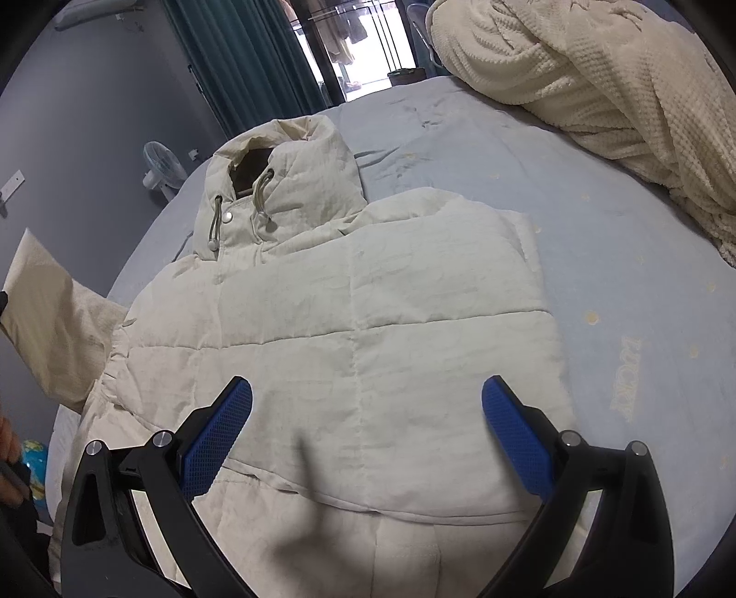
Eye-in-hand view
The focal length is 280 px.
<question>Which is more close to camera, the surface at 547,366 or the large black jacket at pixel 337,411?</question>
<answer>I can't answer that: there isn't a large black jacket in the photo.</answer>
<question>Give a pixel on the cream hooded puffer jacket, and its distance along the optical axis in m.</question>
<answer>368,322, 0.168 metres</answer>
